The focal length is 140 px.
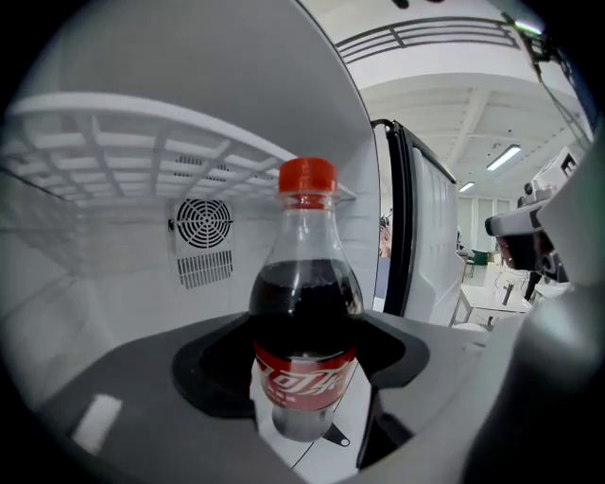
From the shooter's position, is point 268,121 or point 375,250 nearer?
point 268,121

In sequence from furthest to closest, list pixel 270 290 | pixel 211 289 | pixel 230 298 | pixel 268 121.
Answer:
1. pixel 230 298
2. pixel 211 289
3. pixel 268 121
4. pixel 270 290

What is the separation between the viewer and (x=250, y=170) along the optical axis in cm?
9.8

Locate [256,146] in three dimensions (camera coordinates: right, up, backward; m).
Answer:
(-0.024, 0.048, -0.063)

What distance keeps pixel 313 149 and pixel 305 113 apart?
0.101 m

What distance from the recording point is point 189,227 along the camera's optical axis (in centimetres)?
16.3

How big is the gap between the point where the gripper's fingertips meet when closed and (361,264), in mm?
160

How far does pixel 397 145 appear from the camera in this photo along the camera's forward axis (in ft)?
0.609

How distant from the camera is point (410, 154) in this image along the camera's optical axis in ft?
0.614

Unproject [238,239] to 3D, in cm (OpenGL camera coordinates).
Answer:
(-11.4, 0.3, -24.0)

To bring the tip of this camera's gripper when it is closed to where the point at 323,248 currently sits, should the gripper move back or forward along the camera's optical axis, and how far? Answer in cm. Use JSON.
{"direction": "back", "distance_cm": 2.0}

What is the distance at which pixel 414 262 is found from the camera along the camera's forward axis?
0.211 metres

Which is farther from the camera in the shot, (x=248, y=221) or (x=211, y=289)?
(x=248, y=221)

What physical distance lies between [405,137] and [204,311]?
1.453ft

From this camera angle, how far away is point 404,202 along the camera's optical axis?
19.8cm

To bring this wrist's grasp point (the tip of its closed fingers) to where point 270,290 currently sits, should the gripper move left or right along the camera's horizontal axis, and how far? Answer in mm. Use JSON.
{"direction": "left", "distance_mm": 28}

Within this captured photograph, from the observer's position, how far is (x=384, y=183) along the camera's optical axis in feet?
0.708

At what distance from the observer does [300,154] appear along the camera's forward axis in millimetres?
274

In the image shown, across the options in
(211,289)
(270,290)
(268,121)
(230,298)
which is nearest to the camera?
(270,290)

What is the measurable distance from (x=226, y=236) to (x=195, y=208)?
0.066m

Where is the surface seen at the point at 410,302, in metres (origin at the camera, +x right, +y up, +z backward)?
(0.206, -0.118, -0.223)

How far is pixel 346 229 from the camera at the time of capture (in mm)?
247

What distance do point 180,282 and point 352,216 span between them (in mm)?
289

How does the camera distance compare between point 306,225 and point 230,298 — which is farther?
point 230,298

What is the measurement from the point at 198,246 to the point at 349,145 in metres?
0.296

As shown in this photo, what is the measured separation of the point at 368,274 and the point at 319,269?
188 millimetres

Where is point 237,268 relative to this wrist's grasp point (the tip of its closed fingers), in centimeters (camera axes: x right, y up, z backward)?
(-12.7, 0.3, -13.3)
